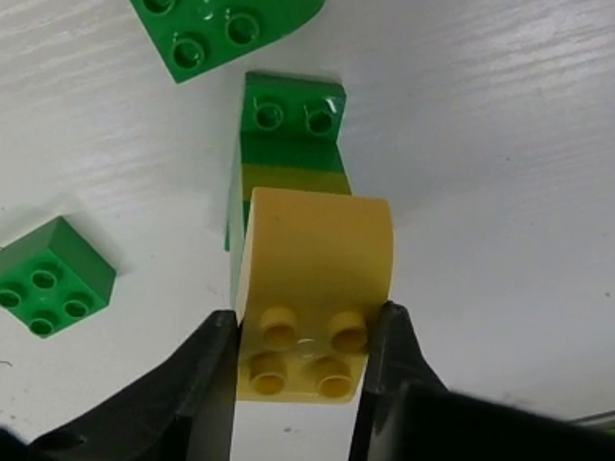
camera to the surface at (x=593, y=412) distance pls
31.6 cm.
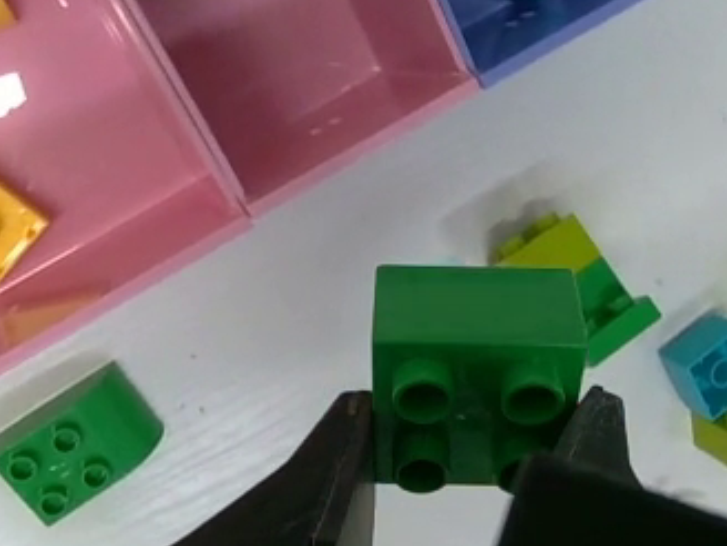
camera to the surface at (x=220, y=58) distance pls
29.5 cm.
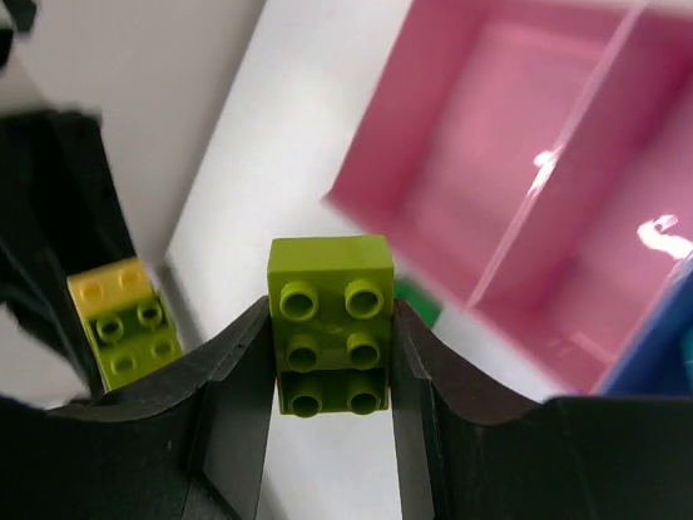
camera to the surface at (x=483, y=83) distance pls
35.3 cm.
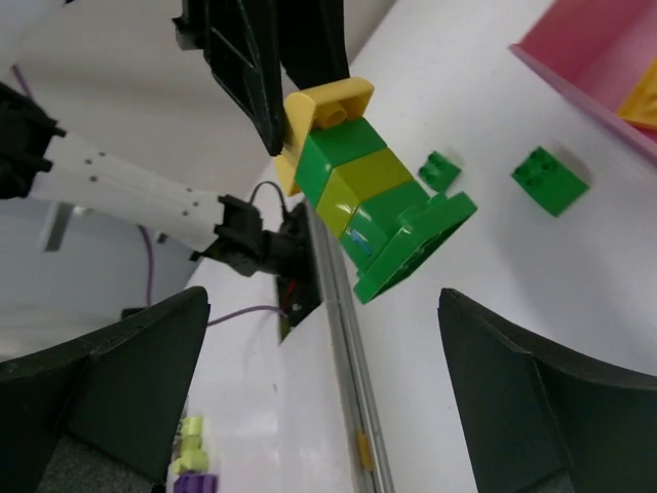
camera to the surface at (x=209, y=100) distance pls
71.1 cm.
